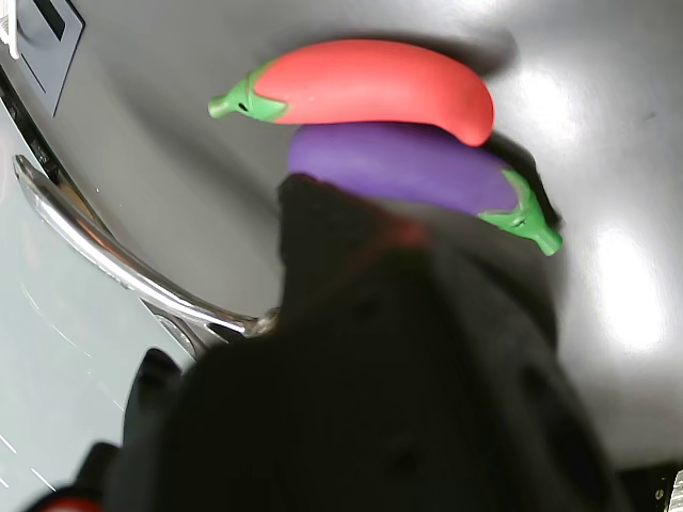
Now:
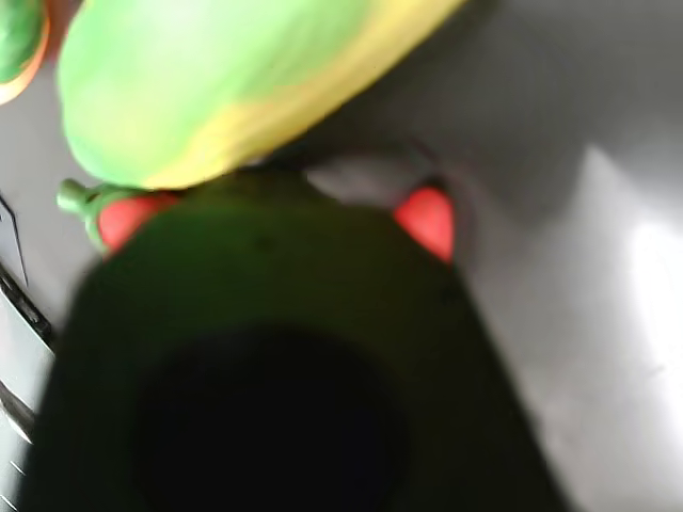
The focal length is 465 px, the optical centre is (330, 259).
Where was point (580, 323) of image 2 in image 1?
[603, 75]
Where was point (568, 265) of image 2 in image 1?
[595, 32]
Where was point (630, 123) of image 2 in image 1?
out of view
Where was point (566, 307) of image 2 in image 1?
[595, 62]
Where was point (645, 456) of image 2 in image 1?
[652, 227]
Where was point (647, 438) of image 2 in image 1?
[653, 203]
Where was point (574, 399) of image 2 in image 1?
[601, 147]
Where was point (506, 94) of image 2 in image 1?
out of view
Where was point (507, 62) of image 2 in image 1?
out of view
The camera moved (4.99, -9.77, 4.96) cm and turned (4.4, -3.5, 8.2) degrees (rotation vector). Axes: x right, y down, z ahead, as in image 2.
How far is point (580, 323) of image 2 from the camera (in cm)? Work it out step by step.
In image 1: (603, 75)
Lens distortion: too large to triangulate
Depth by eye ≈ 10.0 cm
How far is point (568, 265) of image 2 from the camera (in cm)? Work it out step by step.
In image 1: (595, 32)
Lens distortion: too large to triangulate
Depth by eye ≈ 9.1 cm
